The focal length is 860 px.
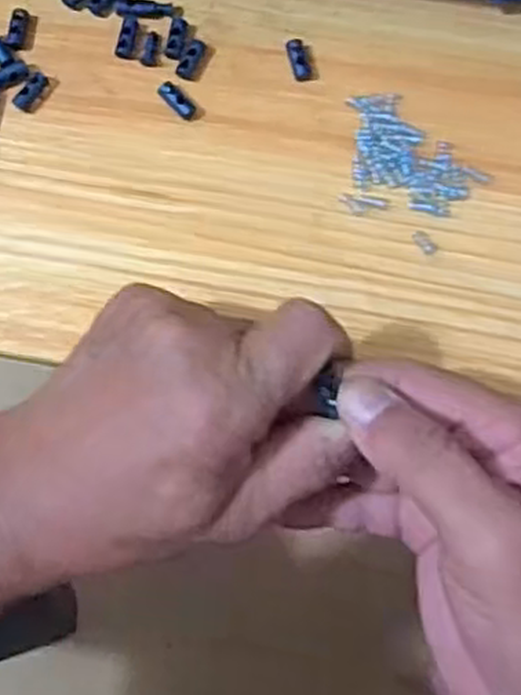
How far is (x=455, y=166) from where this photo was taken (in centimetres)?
37.4

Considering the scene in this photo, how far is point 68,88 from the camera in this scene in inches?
14.24

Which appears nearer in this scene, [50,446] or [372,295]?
[50,446]

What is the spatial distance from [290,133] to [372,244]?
6.0 cm

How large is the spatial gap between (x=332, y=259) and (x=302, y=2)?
125mm

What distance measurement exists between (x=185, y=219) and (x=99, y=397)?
0.356 feet

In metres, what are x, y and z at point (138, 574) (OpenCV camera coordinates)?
(-0.114, 0.197, 0.840)

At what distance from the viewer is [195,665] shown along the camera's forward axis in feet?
2.776

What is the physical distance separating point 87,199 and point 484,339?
0.566ft

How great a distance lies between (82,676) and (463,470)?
668 mm

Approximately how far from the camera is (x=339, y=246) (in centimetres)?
36.7

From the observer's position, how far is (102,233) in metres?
0.359

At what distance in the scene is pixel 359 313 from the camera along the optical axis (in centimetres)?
36.5

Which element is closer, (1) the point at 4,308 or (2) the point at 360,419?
(2) the point at 360,419

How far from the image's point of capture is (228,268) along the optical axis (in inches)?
14.26

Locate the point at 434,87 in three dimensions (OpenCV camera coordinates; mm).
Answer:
(78, -117, 381)

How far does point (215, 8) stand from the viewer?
37.8 centimetres

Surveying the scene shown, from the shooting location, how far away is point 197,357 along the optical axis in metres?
0.268

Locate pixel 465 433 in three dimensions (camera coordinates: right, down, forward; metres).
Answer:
(0.064, 0.024, 0.294)

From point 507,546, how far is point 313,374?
0.233ft

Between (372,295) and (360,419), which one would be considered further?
(372,295)
